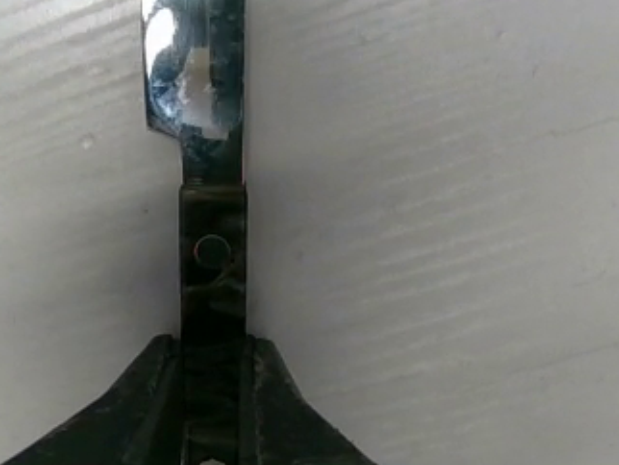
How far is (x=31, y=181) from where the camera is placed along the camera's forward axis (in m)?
0.133

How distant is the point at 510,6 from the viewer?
133mm

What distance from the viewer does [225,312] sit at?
139 mm

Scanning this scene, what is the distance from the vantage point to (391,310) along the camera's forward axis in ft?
0.482

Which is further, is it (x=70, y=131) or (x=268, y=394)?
(x=70, y=131)

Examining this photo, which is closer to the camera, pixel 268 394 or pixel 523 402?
pixel 268 394

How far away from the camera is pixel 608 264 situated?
0.487 feet

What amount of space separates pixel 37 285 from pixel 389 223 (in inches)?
2.64

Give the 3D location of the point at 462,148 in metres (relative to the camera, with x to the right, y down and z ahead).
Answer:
(0.027, -0.015, 0.139)

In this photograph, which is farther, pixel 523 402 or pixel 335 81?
pixel 523 402

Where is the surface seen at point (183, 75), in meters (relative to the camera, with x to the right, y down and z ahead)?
(-0.021, -0.026, 0.128)

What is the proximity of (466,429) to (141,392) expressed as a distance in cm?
7.6

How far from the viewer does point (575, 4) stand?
134 millimetres

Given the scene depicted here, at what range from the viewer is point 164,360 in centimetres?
12.5

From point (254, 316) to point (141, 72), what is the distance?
0.050 meters

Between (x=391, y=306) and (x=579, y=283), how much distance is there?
36 mm

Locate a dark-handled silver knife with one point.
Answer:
[195, 14]

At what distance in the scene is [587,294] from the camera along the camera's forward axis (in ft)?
0.491
